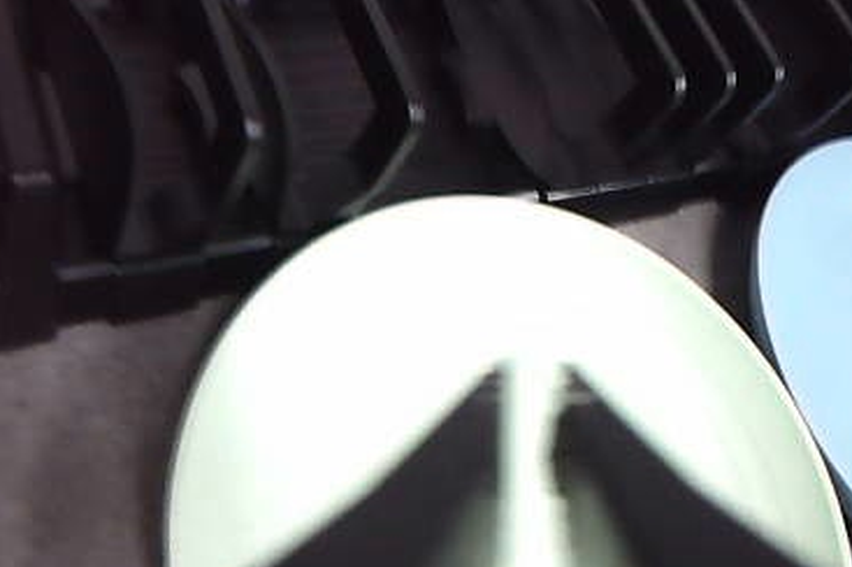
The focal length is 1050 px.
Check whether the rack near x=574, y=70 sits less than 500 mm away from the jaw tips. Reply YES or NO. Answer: YES
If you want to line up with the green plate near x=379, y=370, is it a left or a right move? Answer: left
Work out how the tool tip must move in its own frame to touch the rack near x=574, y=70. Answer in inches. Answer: 1 to the right, 1 down, 11 forward
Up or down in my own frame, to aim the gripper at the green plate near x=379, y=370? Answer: down
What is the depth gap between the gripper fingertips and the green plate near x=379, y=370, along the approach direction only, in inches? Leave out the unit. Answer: 7
